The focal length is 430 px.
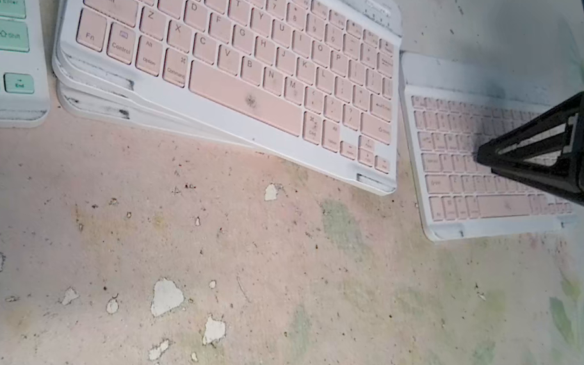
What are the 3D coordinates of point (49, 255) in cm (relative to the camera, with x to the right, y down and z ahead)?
(-11.7, 3.3, 18.6)

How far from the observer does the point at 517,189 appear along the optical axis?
0.474 m

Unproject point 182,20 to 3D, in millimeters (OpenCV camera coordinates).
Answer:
(-64, -86, 243)

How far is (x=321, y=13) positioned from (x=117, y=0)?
15.2 centimetres

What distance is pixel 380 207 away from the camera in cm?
35.0

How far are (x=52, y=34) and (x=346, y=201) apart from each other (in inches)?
8.57

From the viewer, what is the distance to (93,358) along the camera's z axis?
0.624 ft

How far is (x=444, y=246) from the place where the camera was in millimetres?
388

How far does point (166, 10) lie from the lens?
23.6 centimetres

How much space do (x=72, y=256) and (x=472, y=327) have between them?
0.324 m

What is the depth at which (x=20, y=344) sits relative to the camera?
169 mm

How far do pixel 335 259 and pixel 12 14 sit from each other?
24.0 centimetres

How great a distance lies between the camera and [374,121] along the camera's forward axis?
33.6 cm

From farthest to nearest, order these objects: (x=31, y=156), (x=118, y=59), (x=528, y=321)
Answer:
(x=528, y=321), (x=118, y=59), (x=31, y=156)

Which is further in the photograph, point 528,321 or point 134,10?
point 528,321

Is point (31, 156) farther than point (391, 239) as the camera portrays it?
No

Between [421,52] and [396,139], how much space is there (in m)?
0.107

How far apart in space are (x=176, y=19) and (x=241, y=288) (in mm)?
150

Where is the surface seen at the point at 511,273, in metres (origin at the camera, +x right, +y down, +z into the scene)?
(0.182, 0.078, 0.440)

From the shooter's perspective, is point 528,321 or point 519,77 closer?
point 528,321

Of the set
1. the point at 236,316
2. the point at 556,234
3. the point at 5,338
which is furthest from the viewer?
the point at 556,234

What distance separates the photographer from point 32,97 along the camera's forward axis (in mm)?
193

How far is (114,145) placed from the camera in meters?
0.221
